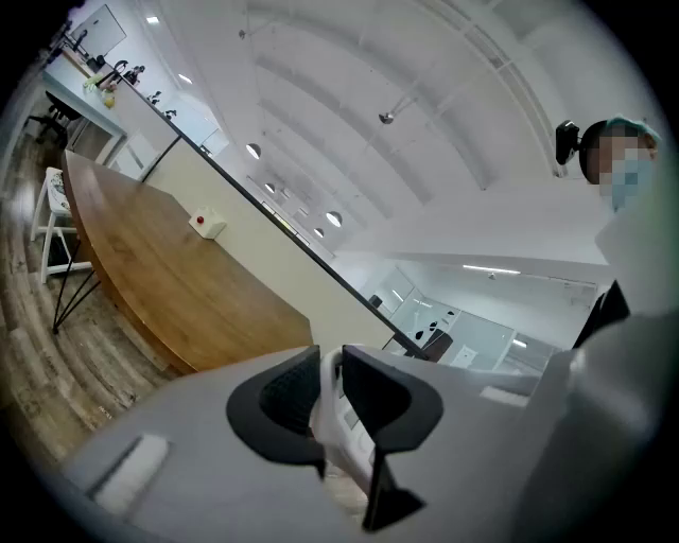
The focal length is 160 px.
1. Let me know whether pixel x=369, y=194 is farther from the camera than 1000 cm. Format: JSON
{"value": false}
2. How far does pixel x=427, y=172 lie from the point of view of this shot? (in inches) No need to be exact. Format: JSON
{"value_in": 103}
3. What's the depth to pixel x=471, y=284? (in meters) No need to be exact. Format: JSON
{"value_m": 2.94}
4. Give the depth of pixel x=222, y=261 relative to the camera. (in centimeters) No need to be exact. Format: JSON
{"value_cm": 56}
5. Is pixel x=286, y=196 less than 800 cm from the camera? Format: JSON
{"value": true}
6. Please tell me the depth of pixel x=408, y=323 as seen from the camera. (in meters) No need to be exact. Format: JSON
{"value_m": 4.07}
